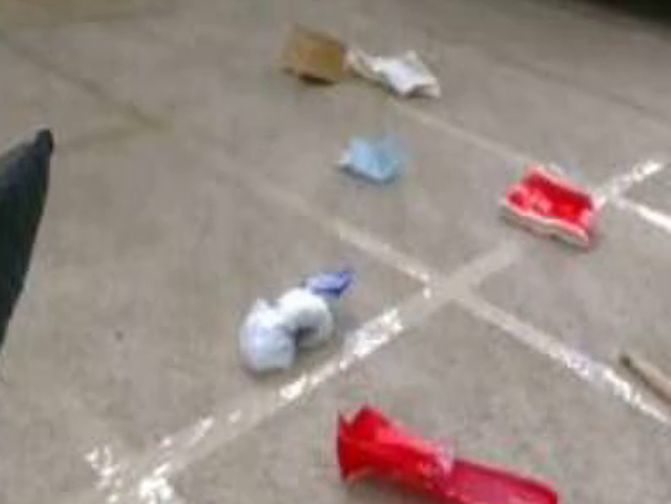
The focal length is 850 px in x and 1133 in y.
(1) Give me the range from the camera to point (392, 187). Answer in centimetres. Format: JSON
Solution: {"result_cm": 150.0}
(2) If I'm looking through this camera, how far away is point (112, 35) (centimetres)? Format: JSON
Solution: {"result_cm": 203.3}
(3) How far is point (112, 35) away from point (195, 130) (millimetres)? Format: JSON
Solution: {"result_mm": 564}
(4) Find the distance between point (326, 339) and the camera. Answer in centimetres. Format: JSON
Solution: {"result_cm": 106.3}
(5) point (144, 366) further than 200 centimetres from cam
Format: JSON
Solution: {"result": false}
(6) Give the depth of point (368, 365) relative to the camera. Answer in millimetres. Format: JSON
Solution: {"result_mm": 1036}
